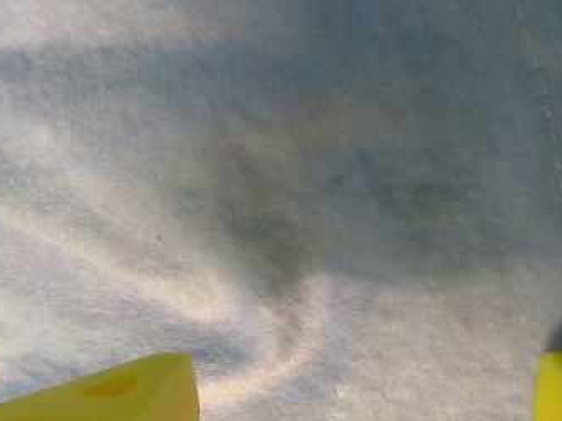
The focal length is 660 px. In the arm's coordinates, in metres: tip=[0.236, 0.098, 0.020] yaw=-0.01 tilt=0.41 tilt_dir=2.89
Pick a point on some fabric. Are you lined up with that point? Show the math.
Fabric: pixel (297, 59)
Going straight down, the gripper lands at: (393, 336)
Error right in the image ≈ -0.013 m
Error up in the image ≈ 0.043 m
Image right, in the arm's axes = (cos(yaw), sin(yaw)) = (cos(-0.01), sin(-0.01)) = (1.000, -0.010)
Image up, in the arm's axes = (-sin(yaw), cos(yaw)) = (0.010, 1.000)
Move = error right · image right + error up · image up = -0.013 · (1.000, -0.010) + 0.043 · (0.010, 1.000) = (-0.013, 0.043) m
New position = tip + move = (0.236, 0.098) + (-0.013, 0.043) = (0.223, 0.141) m
Distance to move = √((-0.013)² + 0.043²) = 0.045 m
Lined up (within 0.02 m)? 0.045 ≥ 0.02, so no
